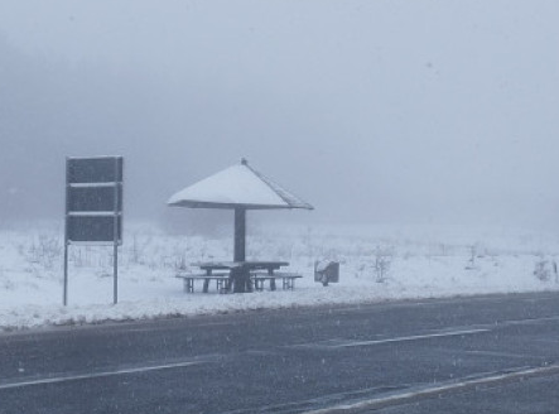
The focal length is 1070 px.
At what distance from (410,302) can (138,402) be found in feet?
50.6

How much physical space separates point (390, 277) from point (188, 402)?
1030 inches

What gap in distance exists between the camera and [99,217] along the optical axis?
21.6 metres

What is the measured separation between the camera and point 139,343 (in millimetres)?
15656

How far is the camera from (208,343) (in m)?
15.5

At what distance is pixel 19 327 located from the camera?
721 inches

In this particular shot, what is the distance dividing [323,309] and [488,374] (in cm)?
1080

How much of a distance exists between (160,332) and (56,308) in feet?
12.9

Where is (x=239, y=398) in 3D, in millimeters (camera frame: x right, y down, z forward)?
(-367, 1810, 10341)

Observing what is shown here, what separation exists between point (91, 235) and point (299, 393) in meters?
11.7

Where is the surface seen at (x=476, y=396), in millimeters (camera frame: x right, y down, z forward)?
(1908, 1842, 10296)

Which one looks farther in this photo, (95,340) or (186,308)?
(186,308)

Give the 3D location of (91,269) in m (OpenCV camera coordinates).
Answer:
(-5.50, 1.83, 32.56)

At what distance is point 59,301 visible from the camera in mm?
24621

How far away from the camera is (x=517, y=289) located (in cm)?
3002

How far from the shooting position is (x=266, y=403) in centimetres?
1003

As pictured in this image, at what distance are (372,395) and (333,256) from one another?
115 ft

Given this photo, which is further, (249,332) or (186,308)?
(186,308)

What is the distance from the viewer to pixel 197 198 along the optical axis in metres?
25.5

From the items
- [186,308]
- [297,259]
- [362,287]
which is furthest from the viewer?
[297,259]

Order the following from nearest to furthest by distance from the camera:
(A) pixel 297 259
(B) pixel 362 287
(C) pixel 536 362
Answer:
1. (C) pixel 536 362
2. (B) pixel 362 287
3. (A) pixel 297 259

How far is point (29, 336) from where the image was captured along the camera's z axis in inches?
677

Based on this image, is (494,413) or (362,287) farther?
(362,287)
